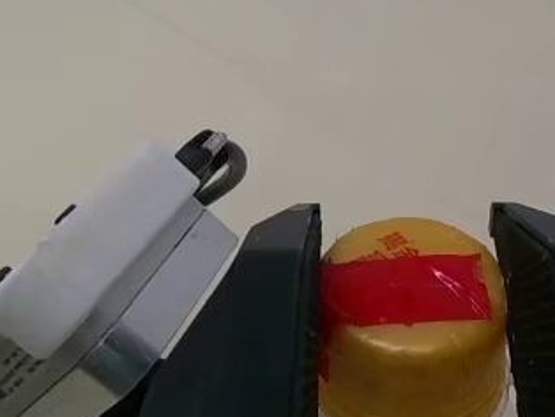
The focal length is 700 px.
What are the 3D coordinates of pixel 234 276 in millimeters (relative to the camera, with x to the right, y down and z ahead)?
(-5, 7, 77)

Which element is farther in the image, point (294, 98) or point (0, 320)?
point (294, 98)

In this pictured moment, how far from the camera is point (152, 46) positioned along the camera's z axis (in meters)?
0.531

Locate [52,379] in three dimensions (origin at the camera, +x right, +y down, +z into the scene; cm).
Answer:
(-3.7, 2.8, 11.9)

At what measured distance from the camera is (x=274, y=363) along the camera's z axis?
6.5 cm

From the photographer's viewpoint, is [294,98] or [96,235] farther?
[294,98]

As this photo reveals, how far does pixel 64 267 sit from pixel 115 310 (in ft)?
0.036

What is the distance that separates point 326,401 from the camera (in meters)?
0.092

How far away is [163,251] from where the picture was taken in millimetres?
115

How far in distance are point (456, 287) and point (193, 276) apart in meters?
0.049

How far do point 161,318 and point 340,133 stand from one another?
333 mm

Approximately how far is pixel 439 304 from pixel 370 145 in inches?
13.74

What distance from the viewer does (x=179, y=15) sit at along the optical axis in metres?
0.581

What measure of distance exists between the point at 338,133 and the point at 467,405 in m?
0.360

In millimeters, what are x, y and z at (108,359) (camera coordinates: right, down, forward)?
(-27, 24, 115)

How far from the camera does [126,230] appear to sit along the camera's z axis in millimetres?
111

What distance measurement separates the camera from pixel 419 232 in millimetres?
95

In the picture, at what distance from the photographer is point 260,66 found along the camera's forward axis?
509 millimetres

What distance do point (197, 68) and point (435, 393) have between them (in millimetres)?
446

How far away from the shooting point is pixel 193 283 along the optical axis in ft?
0.393
